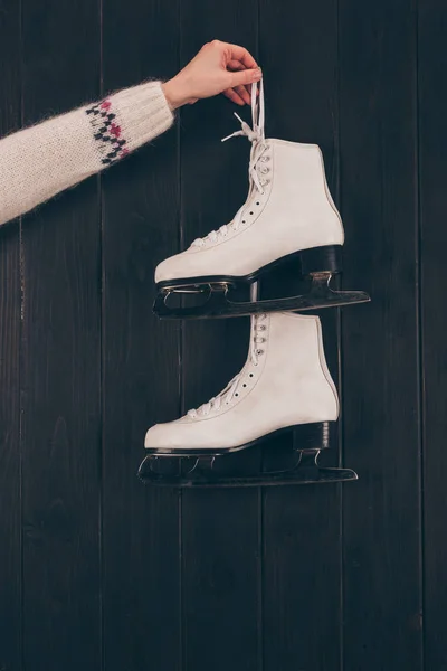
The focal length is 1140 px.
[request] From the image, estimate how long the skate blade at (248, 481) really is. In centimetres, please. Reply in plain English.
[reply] At its longest, the skate blade at (248, 481) measures roughly 29 cm.
